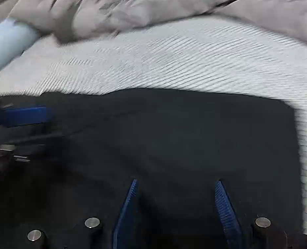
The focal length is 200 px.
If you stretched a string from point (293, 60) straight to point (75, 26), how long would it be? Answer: My estimate is 53.5 cm.
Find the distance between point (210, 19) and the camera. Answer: Depth: 43.4 cm.
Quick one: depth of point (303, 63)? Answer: Approximately 26.2 cm.
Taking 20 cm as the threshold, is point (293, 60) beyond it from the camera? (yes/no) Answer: yes
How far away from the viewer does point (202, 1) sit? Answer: The depth is 46.8 cm.
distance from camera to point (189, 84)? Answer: That's 25.7 cm.
